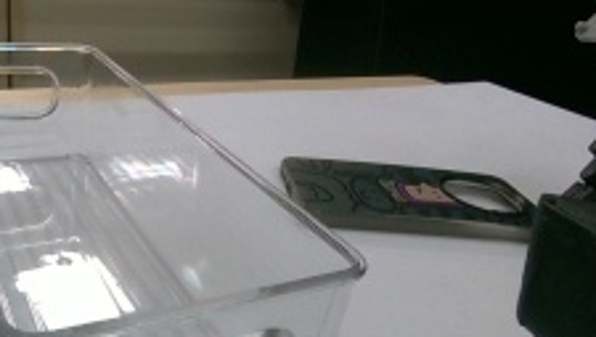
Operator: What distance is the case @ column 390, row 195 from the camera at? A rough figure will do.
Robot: About 38 centimetres.
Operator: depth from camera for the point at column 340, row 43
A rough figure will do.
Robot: Roughly 166 centimetres from the viewpoint.
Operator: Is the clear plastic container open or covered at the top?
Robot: The clear plastic container is open at the top.
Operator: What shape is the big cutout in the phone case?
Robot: The cutout is round, looking like an oval from this angle.
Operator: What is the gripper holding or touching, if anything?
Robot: Nothing that can be seen.
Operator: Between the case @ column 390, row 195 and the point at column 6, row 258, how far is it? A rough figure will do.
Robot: Estimated: 23 centimetres.
